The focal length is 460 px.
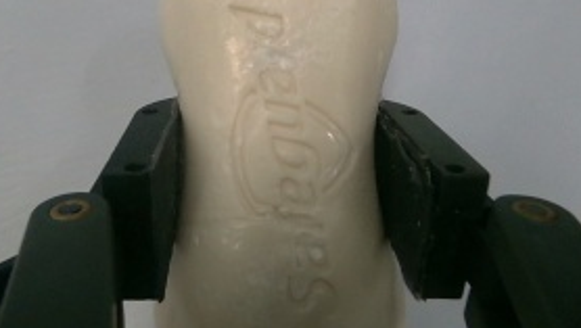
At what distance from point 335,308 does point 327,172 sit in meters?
0.024

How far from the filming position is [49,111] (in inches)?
5.04

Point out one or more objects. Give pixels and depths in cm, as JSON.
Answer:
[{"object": "soap", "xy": [281, 155], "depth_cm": 7.8}]

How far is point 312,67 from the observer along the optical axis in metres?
0.078

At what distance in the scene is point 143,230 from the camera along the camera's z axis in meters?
0.074

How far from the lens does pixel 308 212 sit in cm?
8.0

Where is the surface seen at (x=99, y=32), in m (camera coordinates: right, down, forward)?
(-0.058, -0.040, 0.130)

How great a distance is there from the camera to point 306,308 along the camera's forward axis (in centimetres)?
8.0

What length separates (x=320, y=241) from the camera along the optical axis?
0.263 feet

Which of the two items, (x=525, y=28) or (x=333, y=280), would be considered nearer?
(x=333, y=280)

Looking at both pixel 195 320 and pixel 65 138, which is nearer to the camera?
pixel 195 320

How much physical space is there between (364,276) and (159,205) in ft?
0.126

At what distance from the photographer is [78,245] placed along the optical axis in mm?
62

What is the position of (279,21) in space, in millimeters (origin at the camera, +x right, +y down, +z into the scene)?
(-2, -24, 77)

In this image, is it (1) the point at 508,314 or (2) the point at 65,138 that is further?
(2) the point at 65,138

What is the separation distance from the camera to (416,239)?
8.0cm

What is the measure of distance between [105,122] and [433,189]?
95mm
